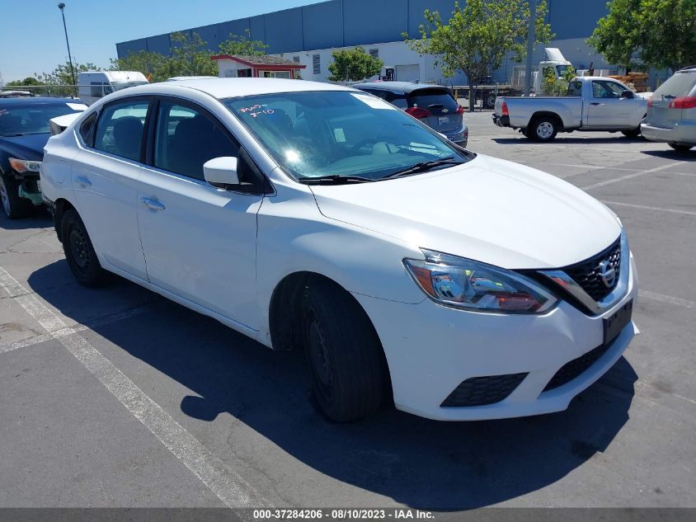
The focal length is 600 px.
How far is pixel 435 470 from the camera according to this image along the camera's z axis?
2801 mm

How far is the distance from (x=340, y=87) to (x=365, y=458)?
109 inches

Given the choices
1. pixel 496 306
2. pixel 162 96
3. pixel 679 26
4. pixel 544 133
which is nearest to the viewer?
pixel 496 306

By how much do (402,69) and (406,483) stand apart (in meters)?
52.0

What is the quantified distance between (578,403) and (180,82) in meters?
3.44

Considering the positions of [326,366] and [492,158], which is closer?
[326,366]

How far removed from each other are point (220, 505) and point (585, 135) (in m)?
17.7

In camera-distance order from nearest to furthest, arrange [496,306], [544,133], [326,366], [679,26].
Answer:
[496,306] < [326,366] < [544,133] < [679,26]

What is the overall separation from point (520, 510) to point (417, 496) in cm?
44

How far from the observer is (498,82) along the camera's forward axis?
4616cm

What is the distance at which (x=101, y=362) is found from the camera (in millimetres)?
4011

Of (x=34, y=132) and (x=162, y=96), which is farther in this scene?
(x=34, y=132)

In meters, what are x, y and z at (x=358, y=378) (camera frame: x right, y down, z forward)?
(0.05, 0.57, 2.87)

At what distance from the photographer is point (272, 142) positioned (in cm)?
347

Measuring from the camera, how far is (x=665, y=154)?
1290 centimetres

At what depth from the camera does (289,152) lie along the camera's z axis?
11.3 feet

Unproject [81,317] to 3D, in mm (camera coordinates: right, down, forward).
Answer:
(-2140, 456, 4795)

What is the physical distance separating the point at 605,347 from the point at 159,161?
9.90 ft

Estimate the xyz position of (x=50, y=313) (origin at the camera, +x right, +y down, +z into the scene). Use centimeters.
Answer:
(-244, 43, 491)

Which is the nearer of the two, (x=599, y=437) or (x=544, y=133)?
(x=599, y=437)

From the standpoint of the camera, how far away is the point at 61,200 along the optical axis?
524 centimetres

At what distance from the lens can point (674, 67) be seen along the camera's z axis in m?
25.8

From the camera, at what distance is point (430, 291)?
8.45ft
